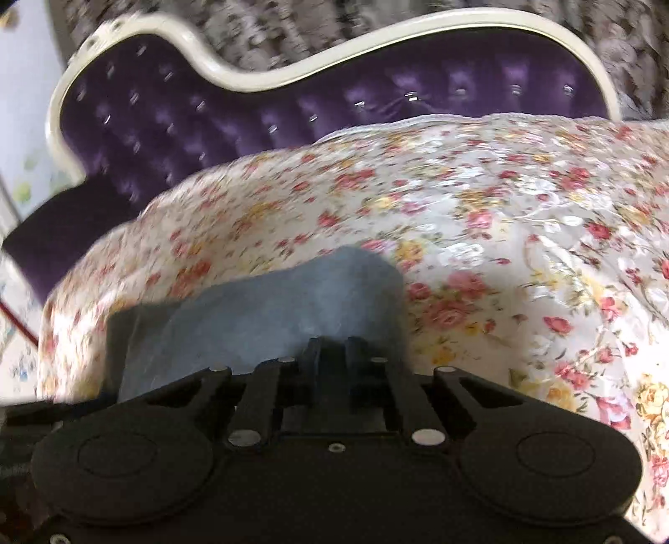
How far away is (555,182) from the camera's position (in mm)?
227

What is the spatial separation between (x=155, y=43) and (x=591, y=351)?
2.874ft

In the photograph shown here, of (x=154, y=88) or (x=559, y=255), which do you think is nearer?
(x=559, y=255)

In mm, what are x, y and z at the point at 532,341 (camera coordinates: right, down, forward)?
(96, 34, 130)

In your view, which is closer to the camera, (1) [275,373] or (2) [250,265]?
(1) [275,373]

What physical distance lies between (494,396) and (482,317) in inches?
3.51

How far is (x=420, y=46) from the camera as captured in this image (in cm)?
39.9

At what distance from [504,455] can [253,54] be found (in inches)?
27.95

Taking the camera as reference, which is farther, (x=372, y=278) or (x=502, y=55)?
(x=502, y=55)

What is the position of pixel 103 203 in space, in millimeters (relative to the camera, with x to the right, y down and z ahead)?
(-552, -163, 570)

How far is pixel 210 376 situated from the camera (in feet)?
0.270

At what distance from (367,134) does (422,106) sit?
10.7 centimetres

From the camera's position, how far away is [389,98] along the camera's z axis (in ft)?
1.514

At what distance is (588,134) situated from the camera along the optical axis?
28.2 centimetres

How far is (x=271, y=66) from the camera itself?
534mm

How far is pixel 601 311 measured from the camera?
122mm

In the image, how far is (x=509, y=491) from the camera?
0.036 metres
